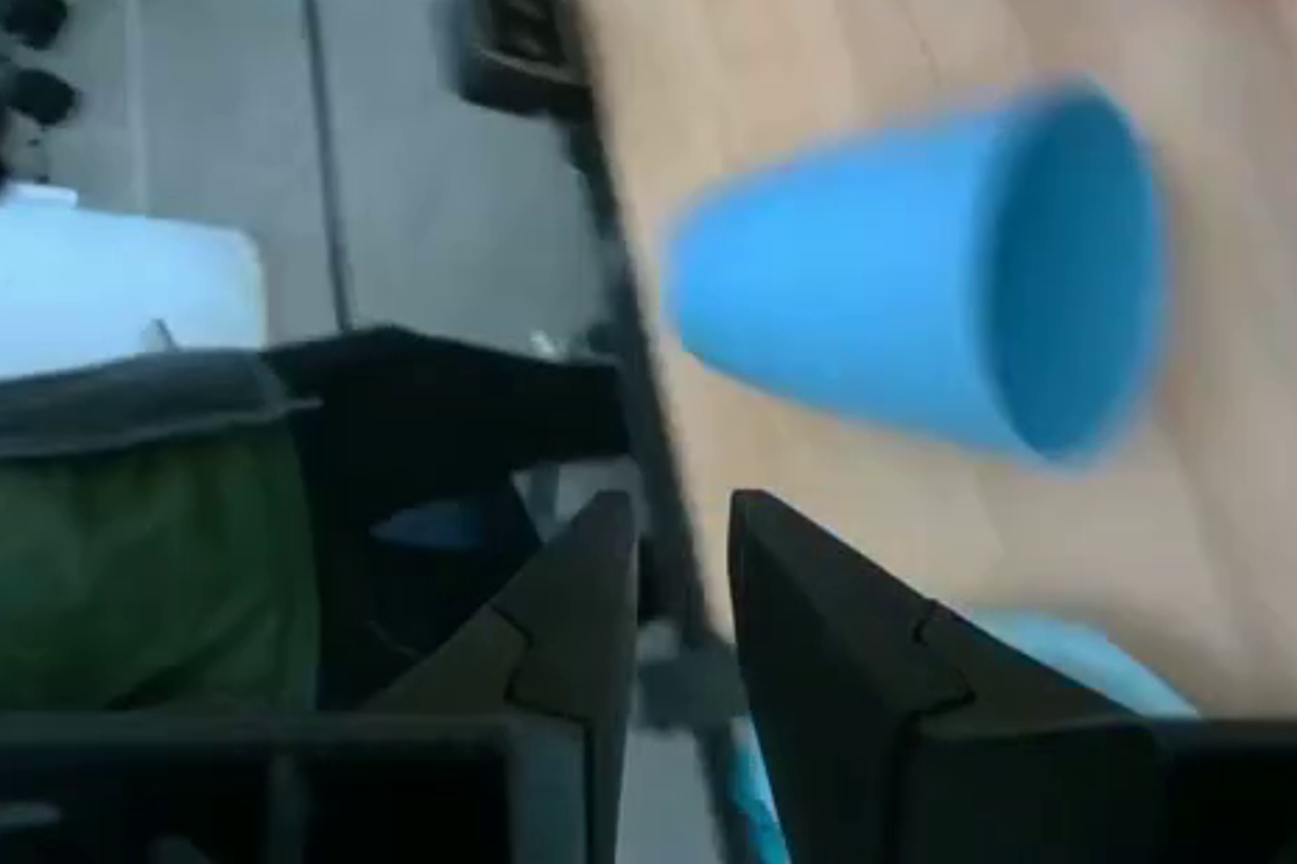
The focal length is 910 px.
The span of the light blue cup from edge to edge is 69 mm.
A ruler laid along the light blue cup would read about 104 mm.
